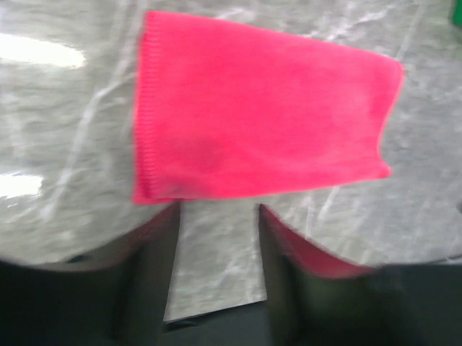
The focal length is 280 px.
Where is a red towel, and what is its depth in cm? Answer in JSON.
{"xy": [249, 111], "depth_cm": 26.4}
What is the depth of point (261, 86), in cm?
26.4
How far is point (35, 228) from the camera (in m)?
0.218
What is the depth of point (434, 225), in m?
0.497
